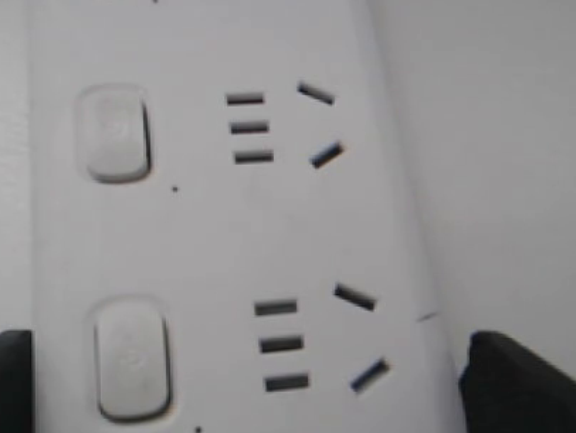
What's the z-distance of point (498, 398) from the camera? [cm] 10.8cm.
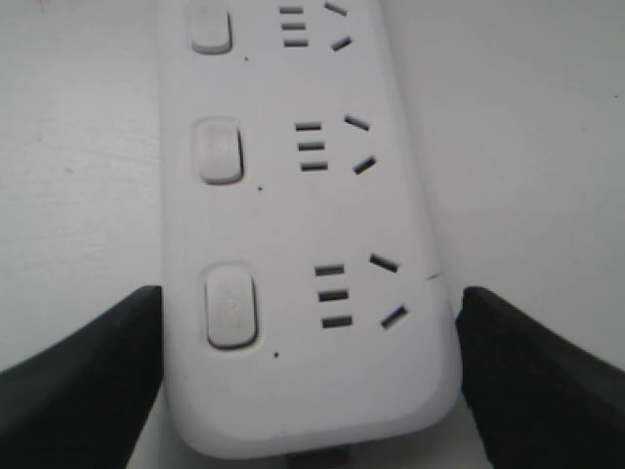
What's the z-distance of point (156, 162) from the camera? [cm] 15.6cm.
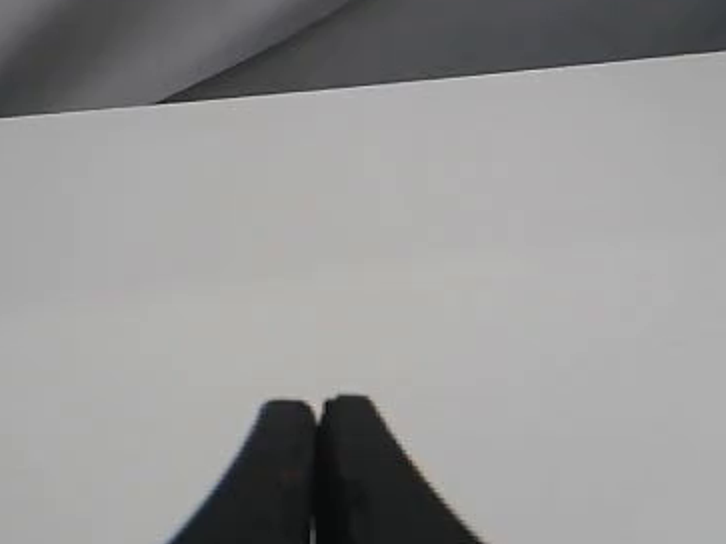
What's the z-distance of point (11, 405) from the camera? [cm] 41.0cm.
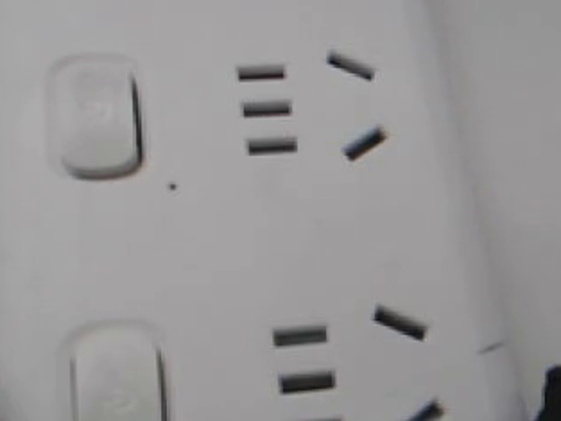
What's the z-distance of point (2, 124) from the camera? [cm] 12.7cm.
